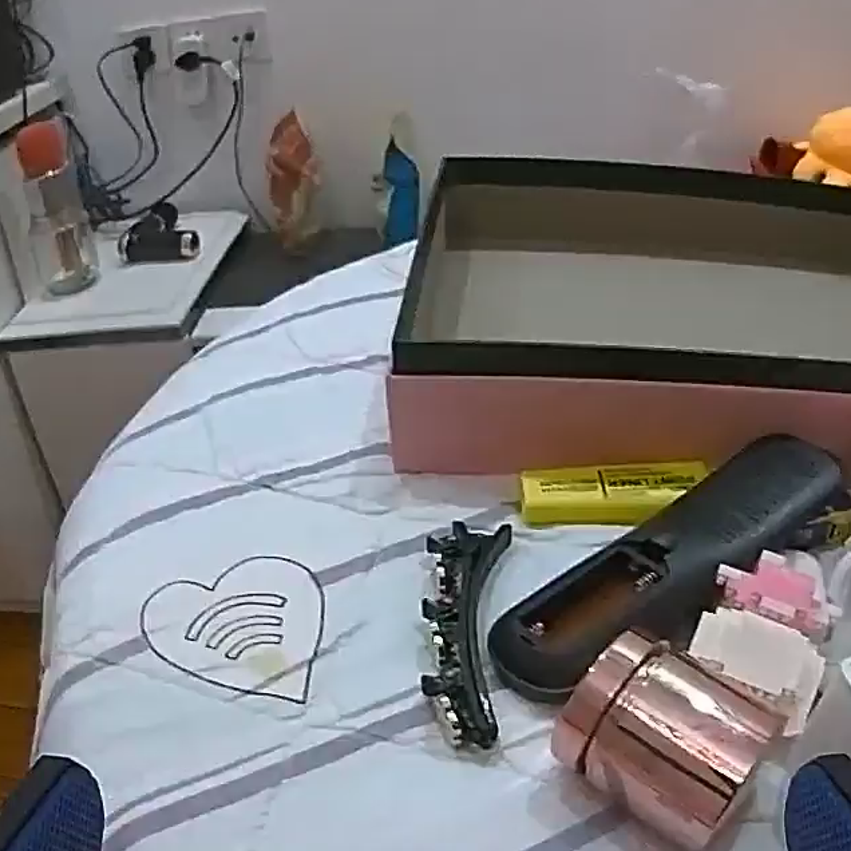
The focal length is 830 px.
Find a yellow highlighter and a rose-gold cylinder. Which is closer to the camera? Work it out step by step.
Yellow highlighter: at (572, 493), depth ≈ 31.0 cm
Rose-gold cylinder: at (668, 740), depth ≈ 20.0 cm
Comparison: 20.0 < 31.0
Closer to the camera: rose-gold cylinder
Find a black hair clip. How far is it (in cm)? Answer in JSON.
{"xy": [459, 553], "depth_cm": 29.1}
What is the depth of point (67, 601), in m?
0.293
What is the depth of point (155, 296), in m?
1.090
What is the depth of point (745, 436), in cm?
31.1
